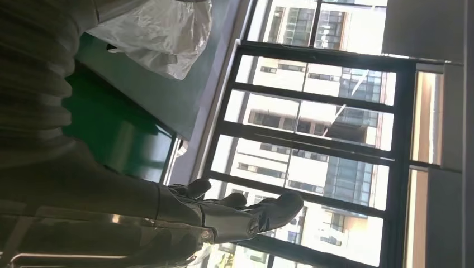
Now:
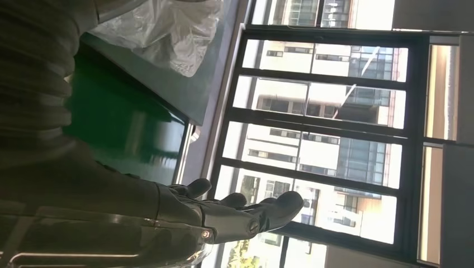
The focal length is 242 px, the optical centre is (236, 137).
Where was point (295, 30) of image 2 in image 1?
[289, 49]
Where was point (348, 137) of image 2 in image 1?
[337, 156]
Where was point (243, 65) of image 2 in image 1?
[237, 80]
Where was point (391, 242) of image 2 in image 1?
[376, 264]
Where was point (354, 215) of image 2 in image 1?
[340, 234]
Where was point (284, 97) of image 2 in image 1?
[275, 113]
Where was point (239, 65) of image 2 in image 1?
[232, 79]
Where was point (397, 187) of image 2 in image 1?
[383, 208]
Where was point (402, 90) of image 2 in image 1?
[389, 113]
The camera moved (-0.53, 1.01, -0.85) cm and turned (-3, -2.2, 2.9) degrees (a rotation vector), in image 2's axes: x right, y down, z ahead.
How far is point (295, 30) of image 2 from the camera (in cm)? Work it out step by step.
Same point in image 1: (289, 49)
Lens distortion: small
Without the rotation = (289, 49) rotated by (3, 2.2, -2.9) degrees = (295, 31)
Parallax in y = 31 - 30 = 1 px, too small to triangulate
Depth by eye: about 221.9 cm
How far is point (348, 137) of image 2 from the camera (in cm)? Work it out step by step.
Same point in image 1: (337, 156)
Lens distortion: small
Without the rotation = (337, 156) rotated by (3, 2.2, -2.9) degrees = (348, 138)
Parallax in y = 138 - 137 = 1 px, too small to triangulate
Depth by eye: about 193.5 cm
